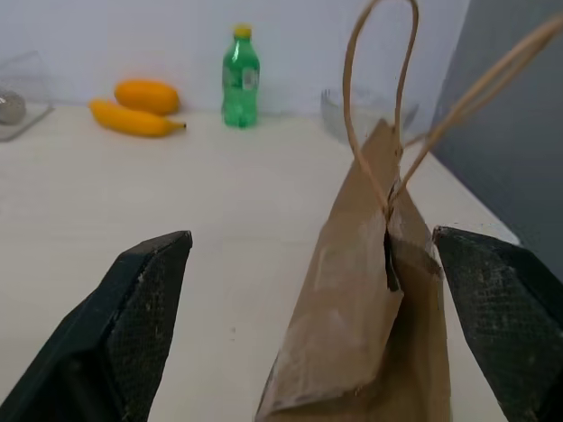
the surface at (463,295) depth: 8.8 cm
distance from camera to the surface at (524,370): 6.7 cm
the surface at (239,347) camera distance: 25.5 cm
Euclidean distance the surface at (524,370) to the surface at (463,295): 2.3 cm
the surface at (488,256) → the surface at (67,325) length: 8.5 cm
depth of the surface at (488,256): 7.8 cm
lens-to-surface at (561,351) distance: 5.9 cm
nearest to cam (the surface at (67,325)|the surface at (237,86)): the surface at (67,325)
